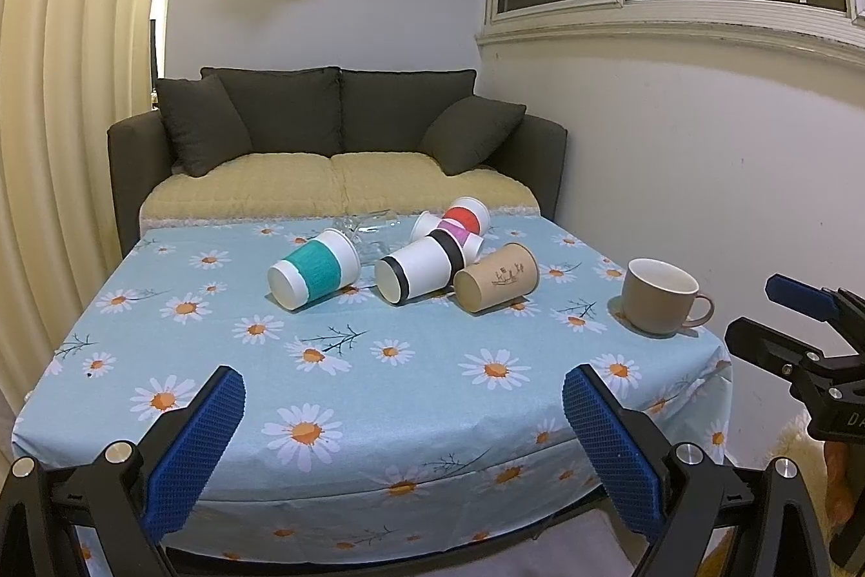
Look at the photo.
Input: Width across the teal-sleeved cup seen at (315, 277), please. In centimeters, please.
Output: 6.5 centimeters
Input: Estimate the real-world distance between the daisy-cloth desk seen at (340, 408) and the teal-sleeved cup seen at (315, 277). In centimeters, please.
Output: 16.7 centimeters
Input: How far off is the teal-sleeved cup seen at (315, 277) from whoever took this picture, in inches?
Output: 17.0 inches
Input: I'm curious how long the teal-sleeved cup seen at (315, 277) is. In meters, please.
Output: 0.112 meters
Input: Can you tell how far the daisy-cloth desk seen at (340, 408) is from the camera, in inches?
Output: 12.2 inches
